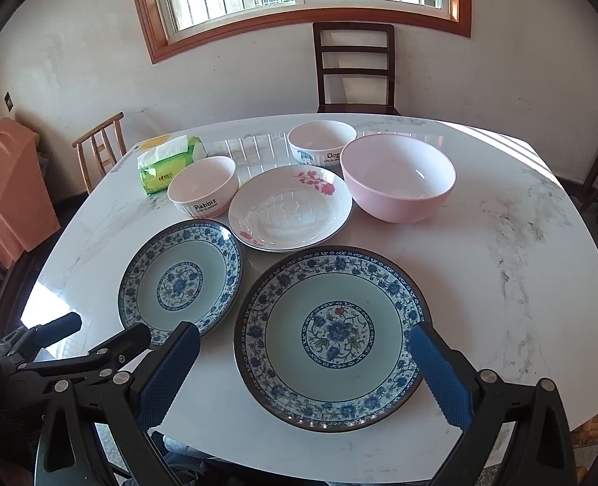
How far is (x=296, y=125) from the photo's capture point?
0.56m

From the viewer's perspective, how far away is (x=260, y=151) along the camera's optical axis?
49.8cm

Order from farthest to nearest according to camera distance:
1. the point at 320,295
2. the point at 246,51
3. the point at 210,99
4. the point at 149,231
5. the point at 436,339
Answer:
the point at 210,99 > the point at 246,51 > the point at 149,231 > the point at 320,295 > the point at 436,339

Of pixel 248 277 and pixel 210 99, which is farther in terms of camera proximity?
pixel 210 99

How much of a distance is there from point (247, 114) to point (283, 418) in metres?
1.27

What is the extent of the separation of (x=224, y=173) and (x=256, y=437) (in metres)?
0.38

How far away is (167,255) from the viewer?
0.34 m

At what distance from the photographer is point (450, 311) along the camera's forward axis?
0.24 m

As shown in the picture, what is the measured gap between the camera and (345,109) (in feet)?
3.24

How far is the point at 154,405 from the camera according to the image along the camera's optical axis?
6.2 cm

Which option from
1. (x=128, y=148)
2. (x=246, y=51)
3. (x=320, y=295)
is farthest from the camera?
(x=128, y=148)

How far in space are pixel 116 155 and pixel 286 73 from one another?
1081 millimetres

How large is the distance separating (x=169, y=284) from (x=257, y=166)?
27.3 centimetres

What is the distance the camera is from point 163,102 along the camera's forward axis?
108.0 centimetres

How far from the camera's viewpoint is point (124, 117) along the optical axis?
1.13 metres

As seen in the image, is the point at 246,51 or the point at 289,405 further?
the point at 246,51

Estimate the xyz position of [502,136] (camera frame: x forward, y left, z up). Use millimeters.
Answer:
(481, -564, 304)

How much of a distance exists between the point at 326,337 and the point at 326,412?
7.8cm

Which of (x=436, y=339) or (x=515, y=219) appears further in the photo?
(x=515, y=219)

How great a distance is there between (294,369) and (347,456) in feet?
0.34

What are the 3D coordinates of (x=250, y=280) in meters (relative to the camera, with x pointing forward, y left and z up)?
(0.300, 0.060, -0.046)

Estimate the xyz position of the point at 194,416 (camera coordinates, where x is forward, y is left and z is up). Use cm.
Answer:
(20.0, 11.2, -18.0)

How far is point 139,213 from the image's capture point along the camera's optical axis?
17.02 inches
